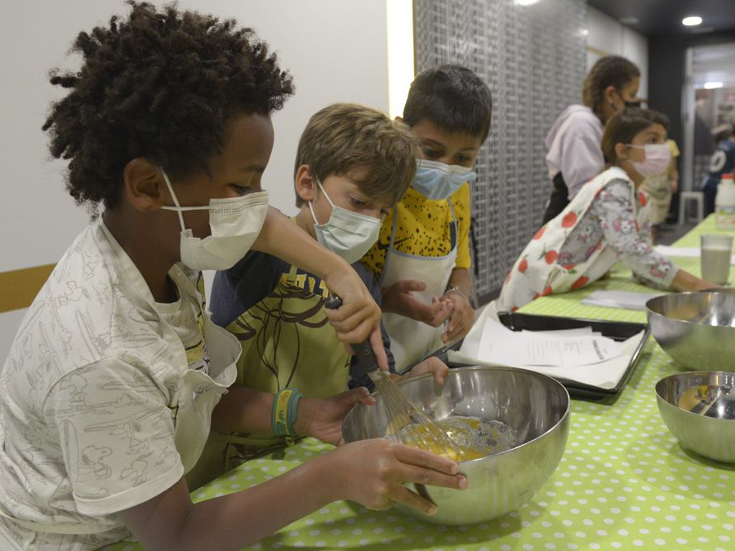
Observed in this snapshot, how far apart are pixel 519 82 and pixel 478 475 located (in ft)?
16.2

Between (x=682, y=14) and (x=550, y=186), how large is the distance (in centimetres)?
364

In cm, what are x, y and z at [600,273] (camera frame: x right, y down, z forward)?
(76, -1, 202)

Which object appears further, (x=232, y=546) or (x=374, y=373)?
(x=374, y=373)

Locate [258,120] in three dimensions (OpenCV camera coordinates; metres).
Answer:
(-0.13, -0.19, 0.78)

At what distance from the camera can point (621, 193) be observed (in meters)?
2.00

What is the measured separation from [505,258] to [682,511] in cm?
446

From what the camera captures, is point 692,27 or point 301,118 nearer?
point 301,118

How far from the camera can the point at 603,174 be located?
2.08 m

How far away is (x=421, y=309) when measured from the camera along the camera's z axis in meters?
1.41

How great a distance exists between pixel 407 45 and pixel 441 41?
395mm

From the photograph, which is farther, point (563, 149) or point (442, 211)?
point (563, 149)

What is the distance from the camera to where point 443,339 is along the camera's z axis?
1.47m

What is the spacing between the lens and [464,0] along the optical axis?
4159mm

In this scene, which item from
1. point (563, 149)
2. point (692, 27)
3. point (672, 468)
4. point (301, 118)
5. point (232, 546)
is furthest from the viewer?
point (692, 27)

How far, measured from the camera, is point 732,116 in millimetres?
9507

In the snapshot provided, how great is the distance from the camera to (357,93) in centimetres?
302

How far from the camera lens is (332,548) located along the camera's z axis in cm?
72

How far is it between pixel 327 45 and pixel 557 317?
6.05 feet

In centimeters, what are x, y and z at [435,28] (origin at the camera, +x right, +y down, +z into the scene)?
(42, -152, 385)

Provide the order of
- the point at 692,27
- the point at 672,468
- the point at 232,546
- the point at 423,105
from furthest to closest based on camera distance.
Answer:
the point at 692,27 > the point at 423,105 > the point at 672,468 > the point at 232,546

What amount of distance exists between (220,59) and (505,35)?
14.8 feet

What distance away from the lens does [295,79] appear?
2.61 metres
